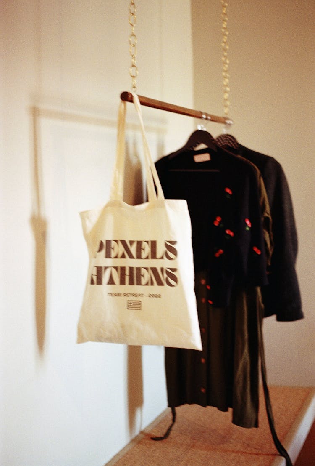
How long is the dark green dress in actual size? 0.88 m
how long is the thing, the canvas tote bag 0.68 m
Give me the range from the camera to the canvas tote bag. 2.03 m
